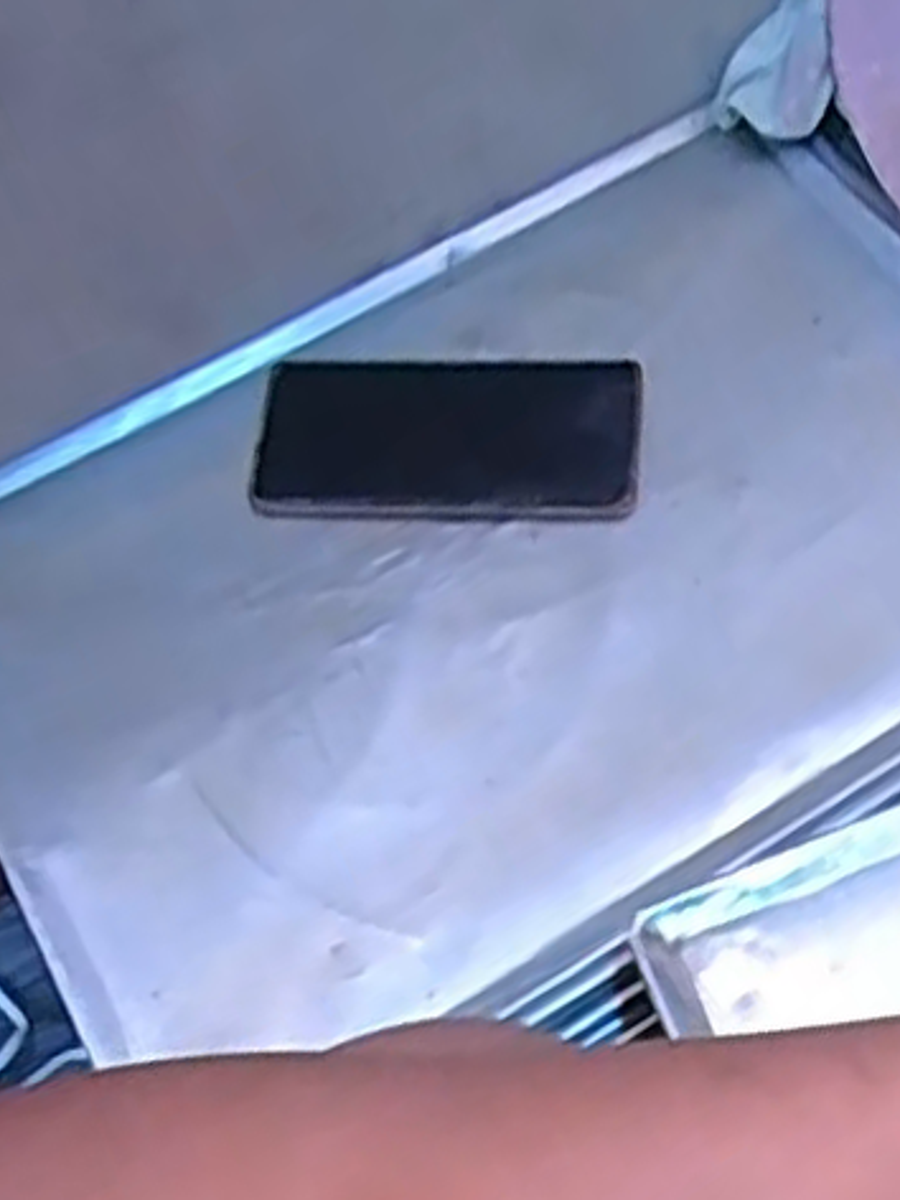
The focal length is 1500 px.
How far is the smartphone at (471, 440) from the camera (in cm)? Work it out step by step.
Opposite edges: (258, 440), (640, 440)
True size across the view ≈ 15.9 cm
Size in pixels = 640 − 258 = 382 px
Distance from the camera = focal length × true size / size in pixels = 1500 × 15.9 / 382 = 62.4 cm
